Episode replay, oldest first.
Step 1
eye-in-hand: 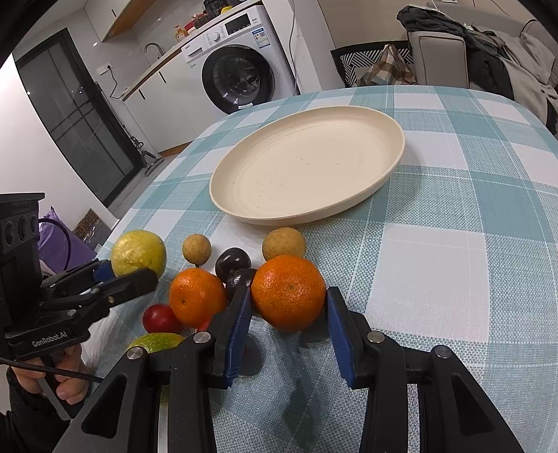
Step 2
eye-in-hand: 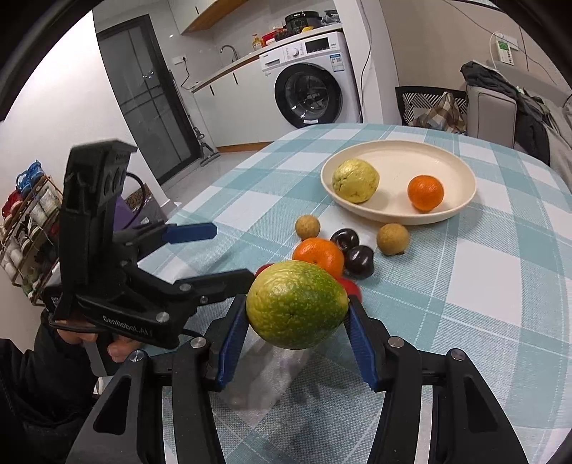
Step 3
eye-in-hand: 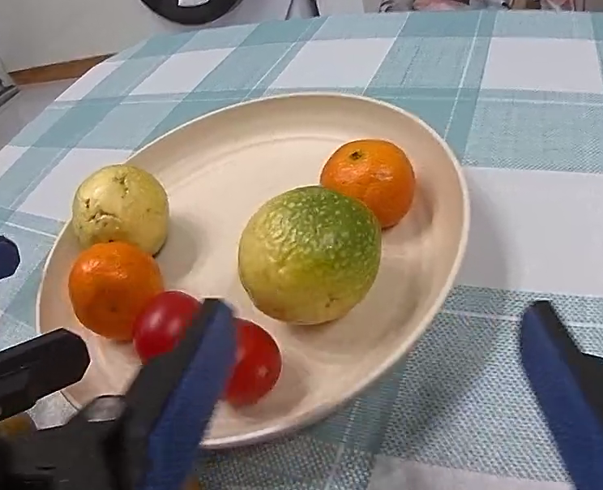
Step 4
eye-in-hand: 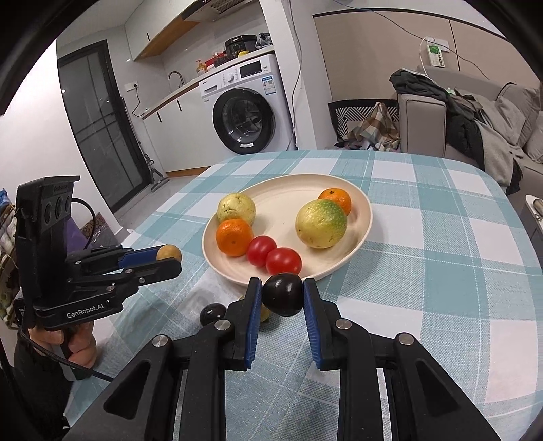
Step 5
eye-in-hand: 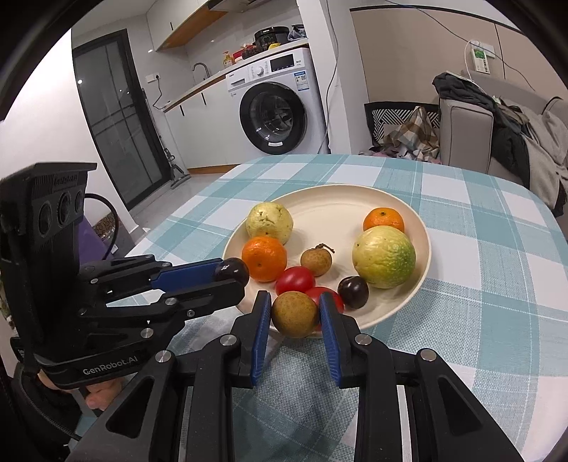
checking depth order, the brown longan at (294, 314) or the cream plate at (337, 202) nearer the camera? the brown longan
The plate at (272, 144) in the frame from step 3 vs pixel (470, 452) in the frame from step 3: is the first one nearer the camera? nope
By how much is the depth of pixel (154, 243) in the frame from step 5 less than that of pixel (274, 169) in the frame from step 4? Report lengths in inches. 3.4in
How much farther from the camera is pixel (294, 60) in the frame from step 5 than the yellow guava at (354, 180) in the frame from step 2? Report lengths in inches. 24.3in
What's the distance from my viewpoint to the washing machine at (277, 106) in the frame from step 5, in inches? approx. 51.5in
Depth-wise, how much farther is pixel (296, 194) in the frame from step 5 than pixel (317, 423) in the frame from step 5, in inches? approx. 6.5in
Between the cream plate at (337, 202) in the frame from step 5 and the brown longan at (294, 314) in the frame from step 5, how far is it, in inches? approx. 7.3in
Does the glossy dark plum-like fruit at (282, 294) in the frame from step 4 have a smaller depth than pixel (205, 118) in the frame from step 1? yep
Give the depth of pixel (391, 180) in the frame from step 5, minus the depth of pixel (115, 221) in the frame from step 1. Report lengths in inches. -42.1in
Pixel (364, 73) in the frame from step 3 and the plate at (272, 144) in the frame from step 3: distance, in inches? approx. 3.9in
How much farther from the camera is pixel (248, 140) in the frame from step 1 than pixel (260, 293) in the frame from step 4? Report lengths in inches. 6.7in
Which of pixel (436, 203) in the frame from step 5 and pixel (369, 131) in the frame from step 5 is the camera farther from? pixel (369, 131) in the frame from step 5
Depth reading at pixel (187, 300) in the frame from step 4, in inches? approx. 8.0in
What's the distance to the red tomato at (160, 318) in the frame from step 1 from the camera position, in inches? approx. 5.4in
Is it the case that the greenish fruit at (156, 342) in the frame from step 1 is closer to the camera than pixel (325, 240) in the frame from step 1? yep
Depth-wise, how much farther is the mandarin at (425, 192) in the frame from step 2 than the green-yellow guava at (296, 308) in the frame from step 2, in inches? approx. 3.5in
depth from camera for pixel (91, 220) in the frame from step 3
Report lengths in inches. approx. 8.3in
